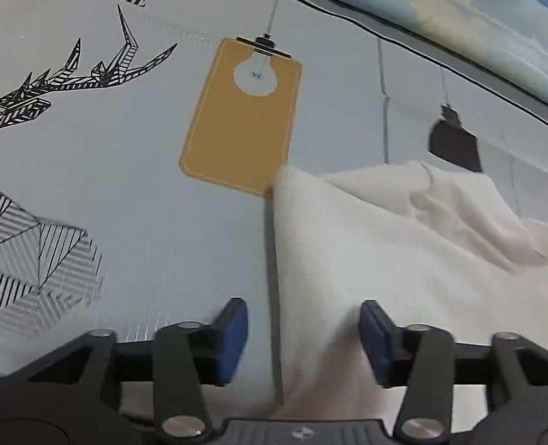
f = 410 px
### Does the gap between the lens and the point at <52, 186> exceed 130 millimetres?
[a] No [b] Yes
b

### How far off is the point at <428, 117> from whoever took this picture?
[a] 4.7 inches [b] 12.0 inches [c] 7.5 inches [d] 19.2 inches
b

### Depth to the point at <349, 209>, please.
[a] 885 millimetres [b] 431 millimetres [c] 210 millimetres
c

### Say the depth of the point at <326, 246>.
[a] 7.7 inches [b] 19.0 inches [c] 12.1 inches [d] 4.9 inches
a

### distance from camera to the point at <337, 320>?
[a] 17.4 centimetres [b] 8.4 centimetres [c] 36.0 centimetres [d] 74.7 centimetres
a

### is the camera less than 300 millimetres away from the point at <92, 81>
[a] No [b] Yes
b

